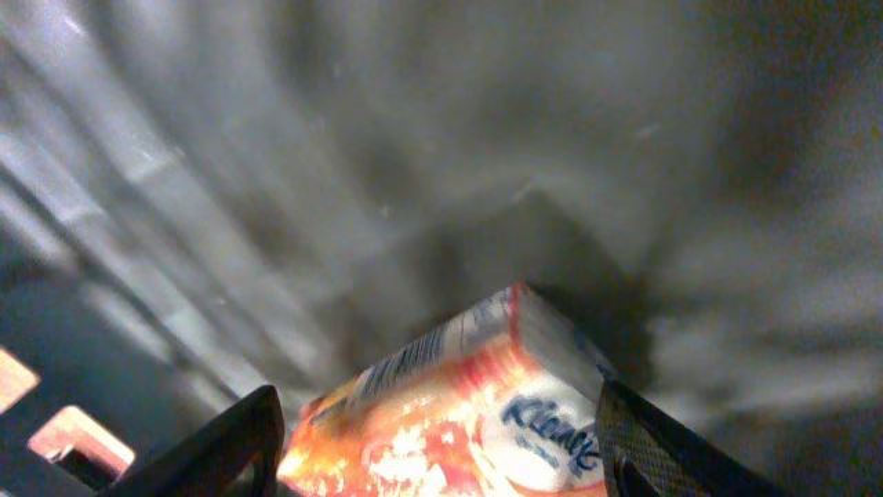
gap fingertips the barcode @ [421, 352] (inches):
0.5
